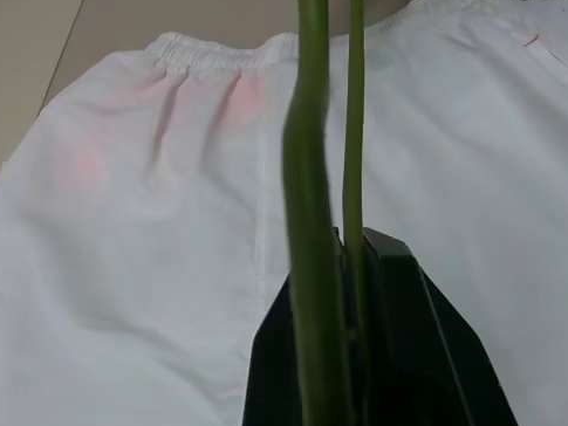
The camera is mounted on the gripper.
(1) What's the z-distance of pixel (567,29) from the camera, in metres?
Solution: 0.226
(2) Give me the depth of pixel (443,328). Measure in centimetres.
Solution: 6.7
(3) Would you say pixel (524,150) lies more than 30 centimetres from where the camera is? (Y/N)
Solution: N
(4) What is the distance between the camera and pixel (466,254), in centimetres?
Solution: 19.7
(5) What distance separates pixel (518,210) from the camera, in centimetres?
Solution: 20.0
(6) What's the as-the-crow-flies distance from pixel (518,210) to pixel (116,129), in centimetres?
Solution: 24.8
